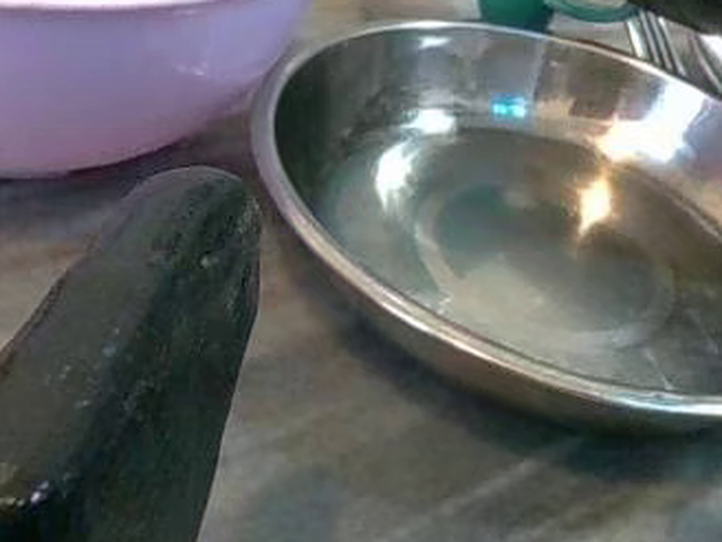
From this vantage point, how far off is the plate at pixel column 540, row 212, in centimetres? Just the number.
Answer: 24.5
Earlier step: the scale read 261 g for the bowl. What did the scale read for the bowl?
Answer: 261 g
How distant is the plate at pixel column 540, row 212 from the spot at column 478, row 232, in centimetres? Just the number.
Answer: 2.3
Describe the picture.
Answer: A dark gripper finger reaches over a grayish-brown tabletop beside a shiny, empty metal dish and a light purple bowl, with forks and a green item partly visible at the back.
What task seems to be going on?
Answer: The gripper seems to be working among dishes on a tabletop, but the exact task isn't clear.
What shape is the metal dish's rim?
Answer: Round
